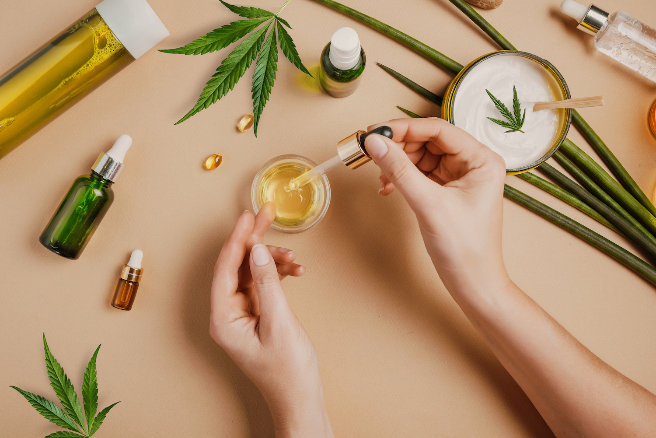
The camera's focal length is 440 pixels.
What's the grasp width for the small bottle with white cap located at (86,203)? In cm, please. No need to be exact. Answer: 3
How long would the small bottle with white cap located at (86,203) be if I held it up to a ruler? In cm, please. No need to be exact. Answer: 10
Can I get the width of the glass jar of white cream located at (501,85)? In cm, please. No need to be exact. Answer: 9
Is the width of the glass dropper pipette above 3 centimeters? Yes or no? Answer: no
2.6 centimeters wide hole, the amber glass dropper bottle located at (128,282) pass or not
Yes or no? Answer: yes
